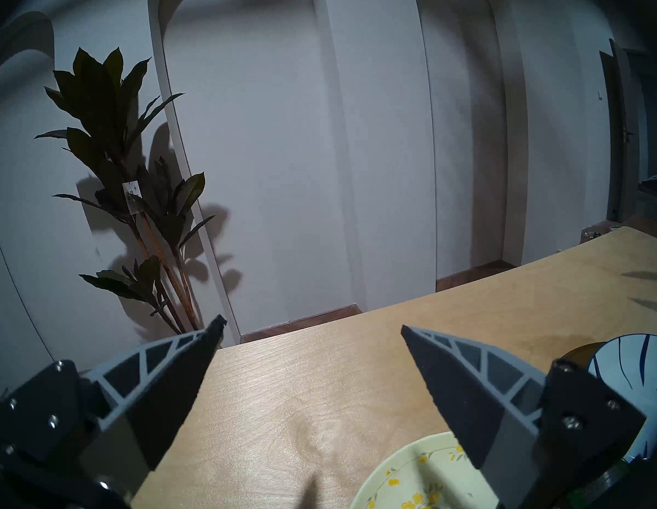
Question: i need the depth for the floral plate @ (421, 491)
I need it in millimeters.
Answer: ~180 millimeters

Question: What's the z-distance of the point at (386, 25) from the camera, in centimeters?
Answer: ~115.5 centimeters

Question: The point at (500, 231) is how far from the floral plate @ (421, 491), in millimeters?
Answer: ~2267 millimeters

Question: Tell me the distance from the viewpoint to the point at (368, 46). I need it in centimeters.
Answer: ~117.0 centimeters

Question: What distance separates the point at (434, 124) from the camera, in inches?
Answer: ~62.6 inches

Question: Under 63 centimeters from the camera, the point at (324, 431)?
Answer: Yes

